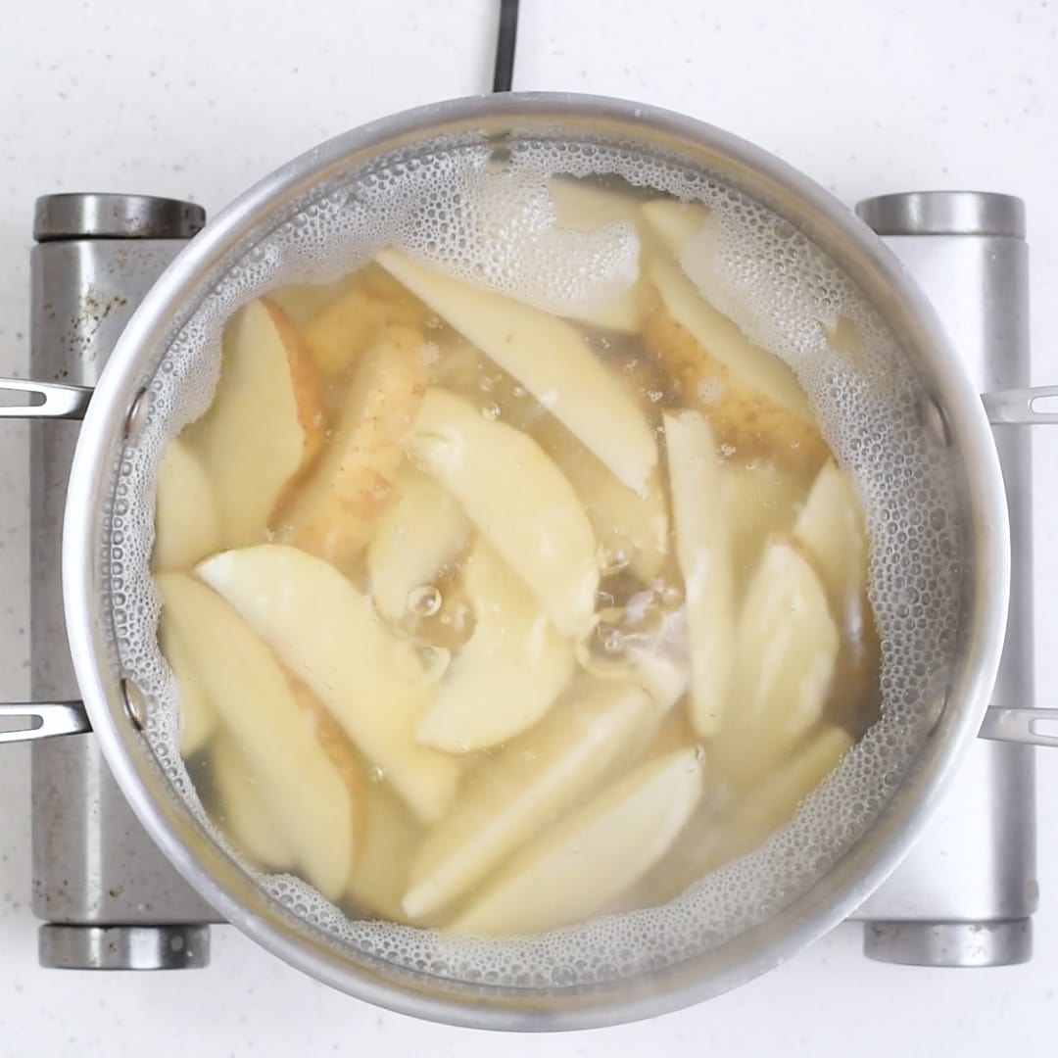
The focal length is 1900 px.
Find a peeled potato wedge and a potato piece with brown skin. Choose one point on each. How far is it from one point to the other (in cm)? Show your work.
Peeled potato wedge: pixel (702, 564), depth ≈ 53.6 cm
Potato piece with brown skin: pixel (360, 453), depth ≈ 53.4 cm
Difference across the image ≈ 10.2 cm
Depth difference = 53.6 − 53.4 = 0.2 cm
Straight-line distance = √(difference across the image² + depth difference²) = √(10.2² + 0.2²) = 10.2 cm
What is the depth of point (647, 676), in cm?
53.7
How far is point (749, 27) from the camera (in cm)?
64.0
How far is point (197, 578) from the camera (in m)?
0.539
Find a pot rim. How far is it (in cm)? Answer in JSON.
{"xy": [849, 867], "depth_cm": 54.3}
